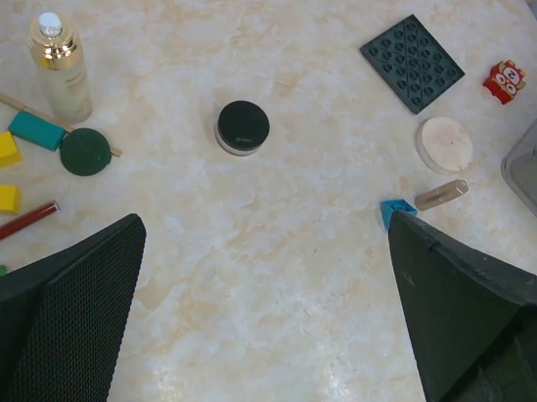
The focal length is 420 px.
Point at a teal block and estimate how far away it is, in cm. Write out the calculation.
Position in the image: (29, 127)
Opposite edges: (13, 120), (60, 141)
Size in the image = √((60 − 13)² + (141 − 120)²) = 51 px
Physical size ≈ 5.2 cm
Depth = focal length × physical size / size in the image = 420 × 5.2 / 51 = 42.8 cm
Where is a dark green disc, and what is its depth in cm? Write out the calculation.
Position in the image: (84, 147)
Opposite edges: (60, 152), (110, 152)
Size in the image = 110 − 60 = 50 px
Physical size ≈ 5.1 cm
Depth = focal length × physical size / size in the image = 420 × 5.1 / 50 = 42.8 cm
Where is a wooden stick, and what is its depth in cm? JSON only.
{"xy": [7, 99], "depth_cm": 45.6}
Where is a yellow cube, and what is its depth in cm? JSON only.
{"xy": [1, 148], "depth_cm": 41.9}
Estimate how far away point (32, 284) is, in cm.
8.4
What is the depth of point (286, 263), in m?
0.488
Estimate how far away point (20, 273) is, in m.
0.091
